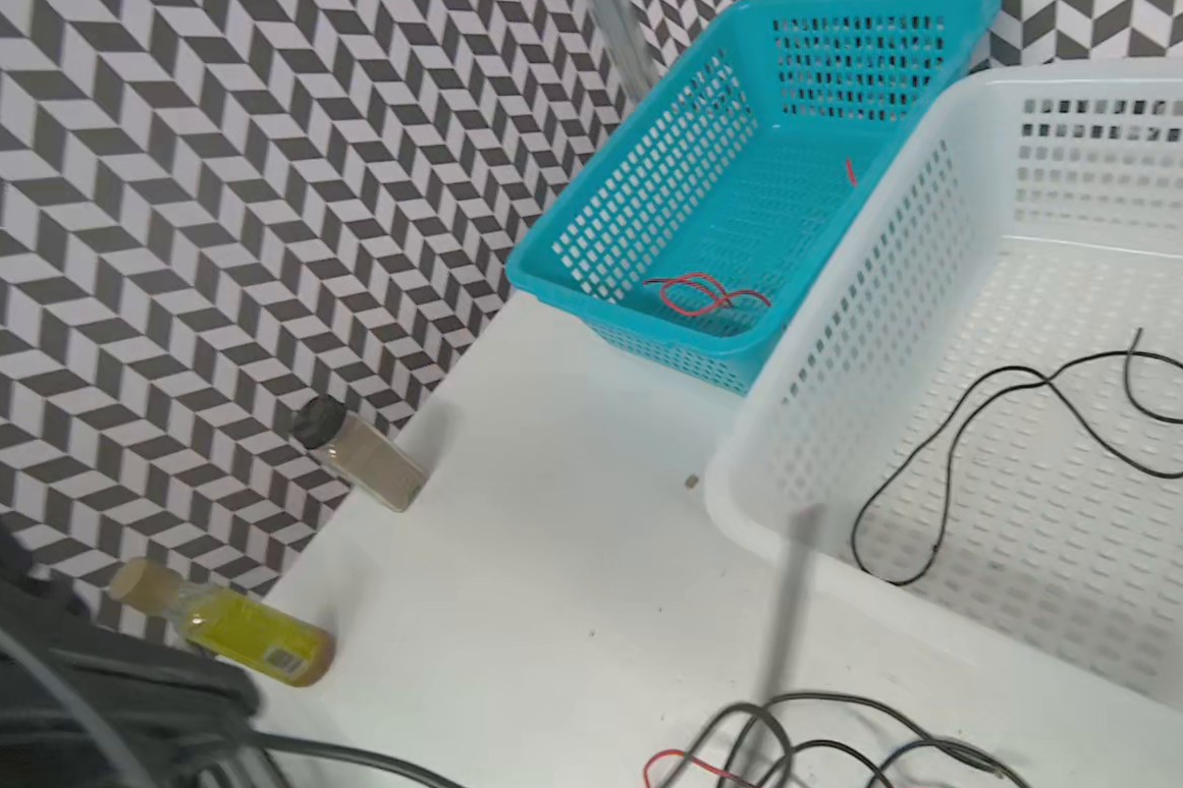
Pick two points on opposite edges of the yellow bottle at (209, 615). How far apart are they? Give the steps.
Physical size: about 16.1 cm
Opposite edges: (115, 575), (329, 666)
Size in the image = sqrt((329 - 115)^2 + (666 - 575)^2) = 233 px
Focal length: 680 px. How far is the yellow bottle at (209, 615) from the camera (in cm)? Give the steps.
Depth = focal length * physical size / size in the image = 680 * 16.1 / 233 = 47.0 cm
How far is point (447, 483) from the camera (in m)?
0.622
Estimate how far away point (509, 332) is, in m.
0.724
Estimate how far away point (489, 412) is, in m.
0.657
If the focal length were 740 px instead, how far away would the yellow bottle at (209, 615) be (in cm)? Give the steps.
Depth = focal length * physical size / size in the image = 740 * 16.1 / 233 = 51.1 cm
